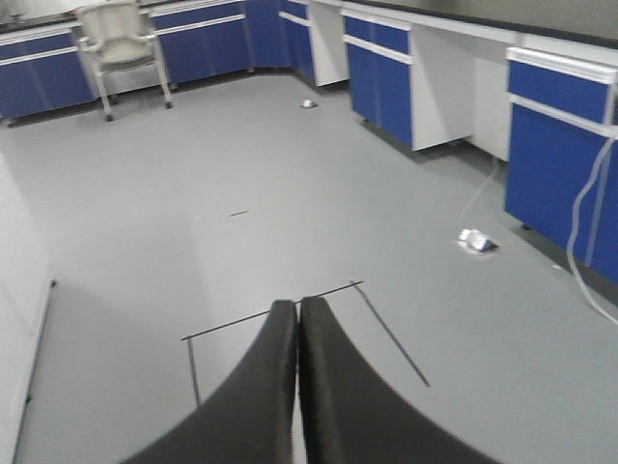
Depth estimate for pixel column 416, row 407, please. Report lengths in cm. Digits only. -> 121.7
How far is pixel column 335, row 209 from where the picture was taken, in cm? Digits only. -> 213.8
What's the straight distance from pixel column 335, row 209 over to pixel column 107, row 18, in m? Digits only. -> 2.405
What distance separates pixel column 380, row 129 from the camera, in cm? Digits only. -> 289.8
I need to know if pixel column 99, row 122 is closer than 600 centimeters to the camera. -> Yep
